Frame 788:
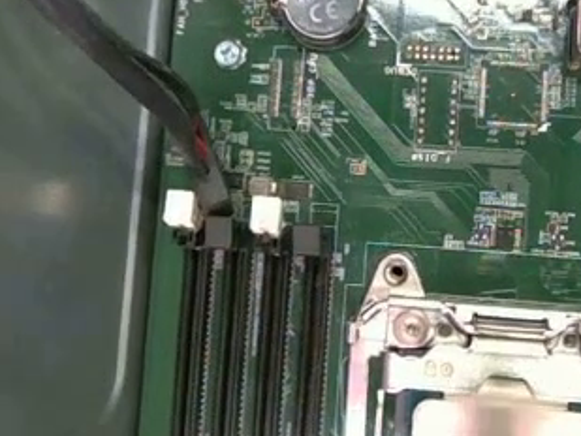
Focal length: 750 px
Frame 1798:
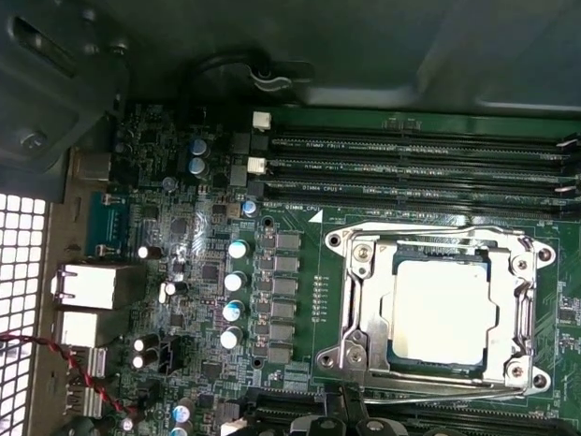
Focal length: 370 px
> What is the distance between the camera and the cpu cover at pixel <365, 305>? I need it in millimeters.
165 mm
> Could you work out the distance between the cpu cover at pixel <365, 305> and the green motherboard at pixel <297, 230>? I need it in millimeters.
46 mm
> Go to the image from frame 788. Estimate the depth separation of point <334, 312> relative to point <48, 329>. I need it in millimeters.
27 mm
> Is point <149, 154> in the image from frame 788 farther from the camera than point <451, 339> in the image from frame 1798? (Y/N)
Y
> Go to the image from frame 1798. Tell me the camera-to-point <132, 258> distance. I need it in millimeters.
180 mm
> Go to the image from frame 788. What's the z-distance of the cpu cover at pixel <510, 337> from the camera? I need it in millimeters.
173 mm
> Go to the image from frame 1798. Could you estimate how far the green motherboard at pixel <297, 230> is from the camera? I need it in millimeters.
175 mm
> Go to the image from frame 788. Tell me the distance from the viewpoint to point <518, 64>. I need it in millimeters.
177 mm
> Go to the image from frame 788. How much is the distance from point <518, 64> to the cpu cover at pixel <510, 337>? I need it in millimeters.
66 mm
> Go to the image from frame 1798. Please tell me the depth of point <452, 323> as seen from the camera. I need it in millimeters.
160 mm
